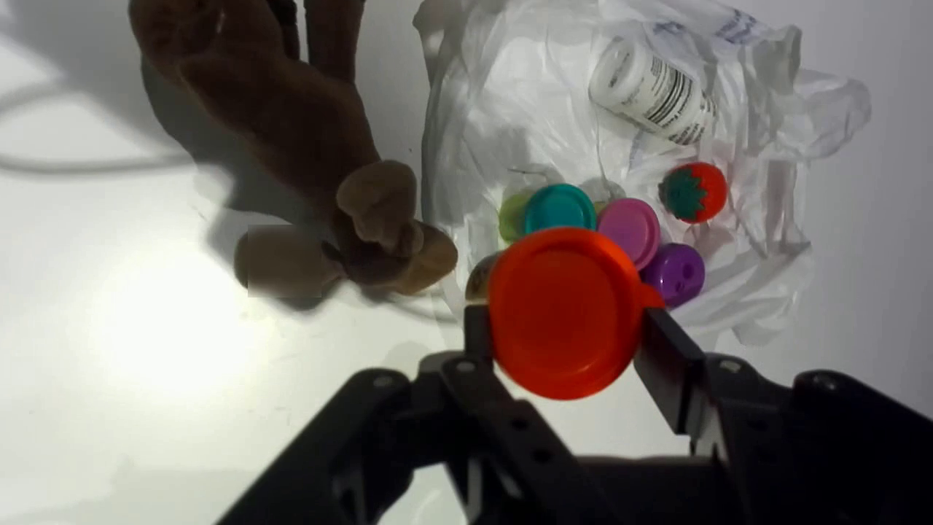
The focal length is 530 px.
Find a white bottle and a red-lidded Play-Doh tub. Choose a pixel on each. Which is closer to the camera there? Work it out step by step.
White bottle: at (655, 90), depth ≈ 35.2 cm
Red-lidded Play-Doh tub: at (565, 314), depth ≈ 15.9 cm
Comparison: 15.9 < 35.2
Answer: red-lidded Play-Doh tub
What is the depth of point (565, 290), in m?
0.160
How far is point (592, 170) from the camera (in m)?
0.391
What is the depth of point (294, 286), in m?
0.269
